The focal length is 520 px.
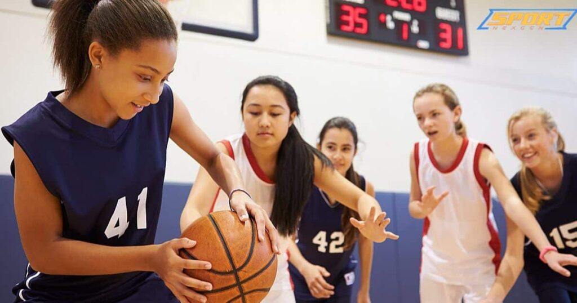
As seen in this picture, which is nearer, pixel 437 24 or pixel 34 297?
pixel 34 297

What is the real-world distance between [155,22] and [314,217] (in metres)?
2.28

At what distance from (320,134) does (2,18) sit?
253 centimetres

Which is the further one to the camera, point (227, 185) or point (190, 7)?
point (190, 7)

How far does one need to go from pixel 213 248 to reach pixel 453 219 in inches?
93.5

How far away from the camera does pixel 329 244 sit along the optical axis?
344 cm

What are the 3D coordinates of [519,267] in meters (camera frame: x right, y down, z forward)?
(1.40, 0.71, 3.15)

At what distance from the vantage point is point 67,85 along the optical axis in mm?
1530

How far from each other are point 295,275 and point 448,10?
356 centimetres

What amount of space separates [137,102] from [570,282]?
279cm

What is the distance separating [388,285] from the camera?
15.3 ft

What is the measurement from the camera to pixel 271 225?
161 centimetres

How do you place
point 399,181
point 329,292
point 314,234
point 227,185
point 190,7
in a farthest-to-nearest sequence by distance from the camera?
1. point 399,181
2. point 190,7
3. point 314,234
4. point 329,292
5. point 227,185

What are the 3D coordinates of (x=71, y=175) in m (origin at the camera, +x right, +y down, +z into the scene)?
(-0.61, 0.07, 1.46)

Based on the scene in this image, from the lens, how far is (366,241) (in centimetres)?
353

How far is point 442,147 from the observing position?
354 centimetres

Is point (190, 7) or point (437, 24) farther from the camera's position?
point (437, 24)

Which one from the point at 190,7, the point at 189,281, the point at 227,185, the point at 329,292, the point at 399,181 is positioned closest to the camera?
the point at 189,281

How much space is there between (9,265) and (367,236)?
2622 millimetres

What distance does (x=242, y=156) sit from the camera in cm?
266

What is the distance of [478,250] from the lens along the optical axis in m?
3.35

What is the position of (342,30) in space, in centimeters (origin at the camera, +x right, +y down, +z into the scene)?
(53, -118, 508)

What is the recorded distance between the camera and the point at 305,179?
98.1 inches
